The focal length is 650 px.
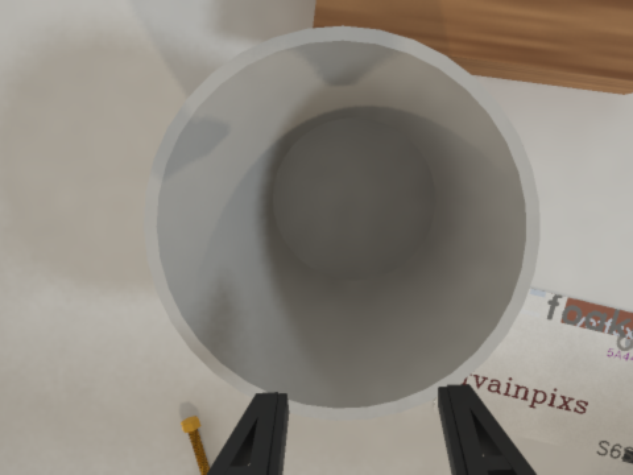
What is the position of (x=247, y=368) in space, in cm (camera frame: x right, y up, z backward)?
(-1.7, -3.1, -15.8)

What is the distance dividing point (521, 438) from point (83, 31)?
21.3 centimetres

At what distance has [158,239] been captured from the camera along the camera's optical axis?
15.1 centimetres

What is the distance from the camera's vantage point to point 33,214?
0.792 feet

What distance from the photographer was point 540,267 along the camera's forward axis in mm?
226

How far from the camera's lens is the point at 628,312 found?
8.84 inches

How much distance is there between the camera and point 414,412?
9.38 inches

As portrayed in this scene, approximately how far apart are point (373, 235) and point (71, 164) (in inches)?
4.36

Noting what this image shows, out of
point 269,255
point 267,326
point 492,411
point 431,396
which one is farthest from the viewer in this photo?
point 492,411

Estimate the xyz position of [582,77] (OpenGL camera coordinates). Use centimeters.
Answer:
(7.8, 4.7, -18.8)

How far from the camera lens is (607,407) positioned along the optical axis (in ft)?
0.755

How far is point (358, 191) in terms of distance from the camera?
22.5 cm

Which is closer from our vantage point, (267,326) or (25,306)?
(267,326)

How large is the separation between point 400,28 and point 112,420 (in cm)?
17.6

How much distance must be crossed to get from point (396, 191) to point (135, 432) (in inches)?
5.25

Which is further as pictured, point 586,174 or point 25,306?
point 25,306

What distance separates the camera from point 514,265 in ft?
0.483
